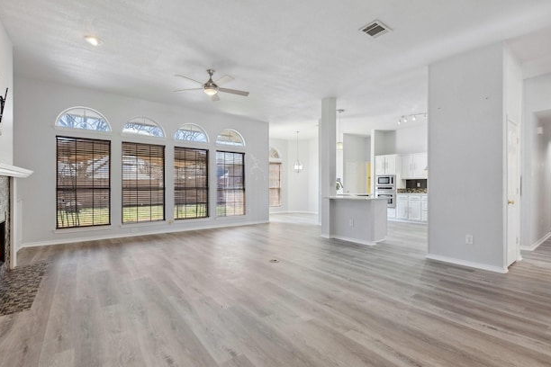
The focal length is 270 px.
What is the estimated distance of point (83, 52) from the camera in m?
4.27

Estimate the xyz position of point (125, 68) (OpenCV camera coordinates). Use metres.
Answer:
(-2.63, -2.02, 4.85)

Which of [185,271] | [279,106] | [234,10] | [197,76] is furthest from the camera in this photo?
[279,106]

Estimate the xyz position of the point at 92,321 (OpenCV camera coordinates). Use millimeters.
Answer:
(-1658, 1251, 2491)

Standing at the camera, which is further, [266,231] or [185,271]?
[266,231]

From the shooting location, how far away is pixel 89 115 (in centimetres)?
610

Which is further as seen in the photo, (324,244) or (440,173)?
(324,244)

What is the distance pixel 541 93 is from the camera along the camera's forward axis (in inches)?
200

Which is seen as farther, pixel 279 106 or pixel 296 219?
pixel 296 219

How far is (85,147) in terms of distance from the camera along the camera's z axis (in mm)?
6066

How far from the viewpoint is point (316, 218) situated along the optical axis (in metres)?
10.2

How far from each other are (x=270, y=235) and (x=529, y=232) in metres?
5.14

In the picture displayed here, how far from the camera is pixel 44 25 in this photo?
3558 mm

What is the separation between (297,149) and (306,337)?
10.5 metres

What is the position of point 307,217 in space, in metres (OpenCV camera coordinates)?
(1.23, 1.30, 10.51)

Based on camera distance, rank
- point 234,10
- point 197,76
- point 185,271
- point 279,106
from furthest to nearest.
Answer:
point 279,106 → point 197,76 → point 185,271 → point 234,10

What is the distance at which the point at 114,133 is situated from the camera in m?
6.32

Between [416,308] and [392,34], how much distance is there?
11.1 ft

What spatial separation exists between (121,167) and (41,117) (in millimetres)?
1709

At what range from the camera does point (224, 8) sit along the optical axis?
319 centimetres

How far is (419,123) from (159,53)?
26.2 ft

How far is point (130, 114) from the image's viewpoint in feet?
21.4

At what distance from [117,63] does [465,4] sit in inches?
198
